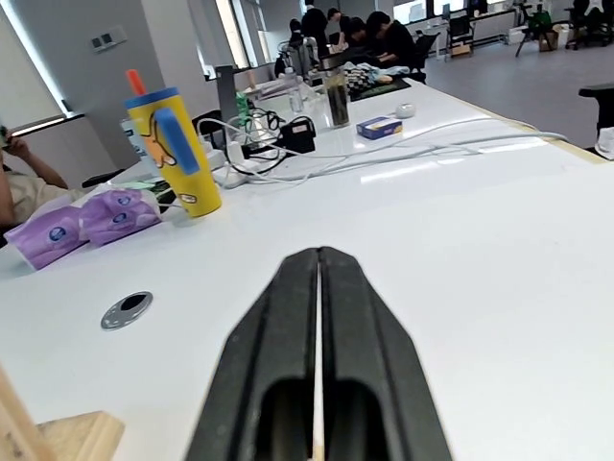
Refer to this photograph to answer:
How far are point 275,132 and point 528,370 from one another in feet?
2.51

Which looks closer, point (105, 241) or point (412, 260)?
point (412, 260)

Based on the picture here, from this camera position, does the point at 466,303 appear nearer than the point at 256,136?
Yes

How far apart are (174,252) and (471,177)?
1.454ft

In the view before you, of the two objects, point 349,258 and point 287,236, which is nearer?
point 349,258

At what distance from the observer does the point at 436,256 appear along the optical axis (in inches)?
11.24

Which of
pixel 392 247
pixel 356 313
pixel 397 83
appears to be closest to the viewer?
pixel 356 313

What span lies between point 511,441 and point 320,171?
50.1cm

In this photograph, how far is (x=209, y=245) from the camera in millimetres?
432

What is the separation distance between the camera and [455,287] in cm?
24.7

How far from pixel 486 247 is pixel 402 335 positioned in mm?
261

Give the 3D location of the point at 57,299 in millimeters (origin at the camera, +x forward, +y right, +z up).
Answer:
(412, -360, -77)

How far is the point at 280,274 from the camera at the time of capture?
7.7cm

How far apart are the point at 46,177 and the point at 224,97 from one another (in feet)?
3.62

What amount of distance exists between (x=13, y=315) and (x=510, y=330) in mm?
590

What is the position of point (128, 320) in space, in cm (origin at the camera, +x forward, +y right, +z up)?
(32.3, -20.2, -8.3)

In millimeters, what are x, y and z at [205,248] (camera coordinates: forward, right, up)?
(430, -155, -5)

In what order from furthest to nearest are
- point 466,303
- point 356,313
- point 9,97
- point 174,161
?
point 9,97, point 174,161, point 466,303, point 356,313

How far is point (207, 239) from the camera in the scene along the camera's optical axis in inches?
17.72

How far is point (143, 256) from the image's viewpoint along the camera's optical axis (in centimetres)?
45.7

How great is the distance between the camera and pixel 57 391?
0.26m

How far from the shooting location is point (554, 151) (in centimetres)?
40.2

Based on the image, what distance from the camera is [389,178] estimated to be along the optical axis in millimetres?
466
